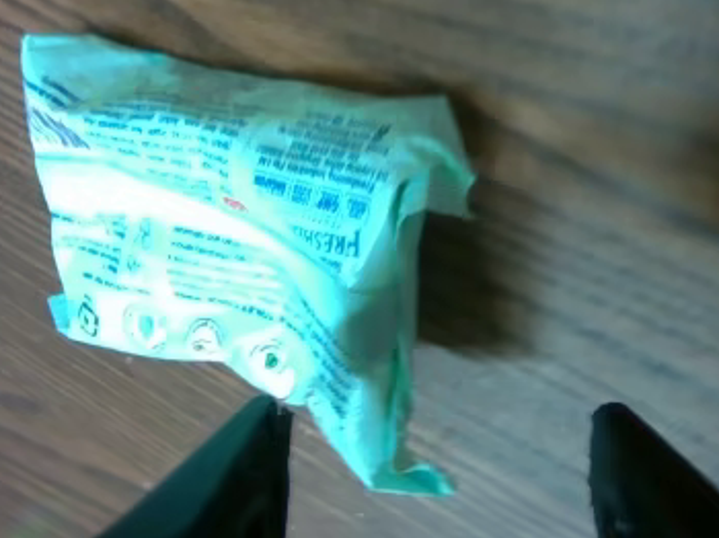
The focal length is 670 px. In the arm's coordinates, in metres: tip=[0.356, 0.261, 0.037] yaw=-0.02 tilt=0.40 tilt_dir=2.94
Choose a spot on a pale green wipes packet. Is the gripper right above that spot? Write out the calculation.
Pale green wipes packet: at (245, 185)
Where the gripper would land: (542, 293)
Error right in the picture: about -0.043 m
Error up in the picture: about 0.028 m
Picture right, in the arm's axes = (cos(yaw), sin(yaw)) = (cos(-0.02), sin(-0.02)) = (1.000, -0.020)
Picture up, in the arm's axes = (-sin(yaw), cos(yaw)) = (0.020, 1.000)
Move = error right * picture right + error up * picture up = -0.043 * (1.000, -0.020) + 0.028 * (0.020, 1.000) = (-0.042, 0.029) m
Target = tip + move = (0.356, 0.261) + (-0.042, 0.029) = (0.314, 0.290) m
Distance to move = sqrt((-0.042)^2 + 0.029^2) = 0.051 m
Lined up (within 0.02 m)? 0.051 >= 0.02, so no
